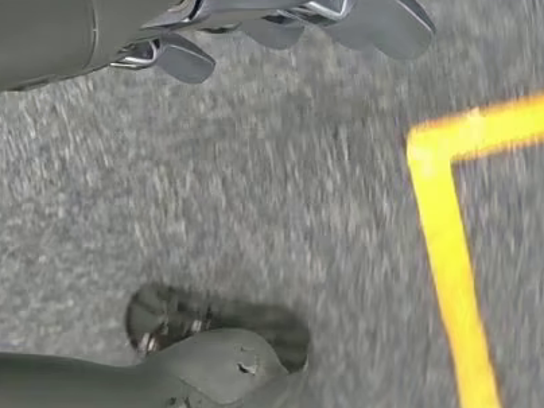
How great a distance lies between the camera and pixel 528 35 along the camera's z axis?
0.362 metres

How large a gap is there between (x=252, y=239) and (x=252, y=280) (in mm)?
32

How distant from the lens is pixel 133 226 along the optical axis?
1.413 feet

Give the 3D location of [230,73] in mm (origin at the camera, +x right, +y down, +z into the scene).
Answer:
(-28, -89, 393)

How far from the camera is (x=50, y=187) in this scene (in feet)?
1.415

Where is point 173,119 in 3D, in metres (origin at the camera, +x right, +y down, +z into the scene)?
(-0.069, -0.060, 0.406)

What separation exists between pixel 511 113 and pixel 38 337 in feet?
1.276

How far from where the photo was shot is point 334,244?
1.358 ft

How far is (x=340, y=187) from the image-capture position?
0.403 m

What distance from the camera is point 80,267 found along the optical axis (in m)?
0.444

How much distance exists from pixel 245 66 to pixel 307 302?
0.571 feet

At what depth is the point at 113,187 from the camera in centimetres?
42.5

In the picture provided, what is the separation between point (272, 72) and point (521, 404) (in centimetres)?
29.9

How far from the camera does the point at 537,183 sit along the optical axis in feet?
1.263

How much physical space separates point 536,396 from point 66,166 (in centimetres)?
38.0

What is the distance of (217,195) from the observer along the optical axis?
41.6 cm

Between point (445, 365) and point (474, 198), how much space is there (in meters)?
0.126

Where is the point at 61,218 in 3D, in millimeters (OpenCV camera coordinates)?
(-158, 11, 437)
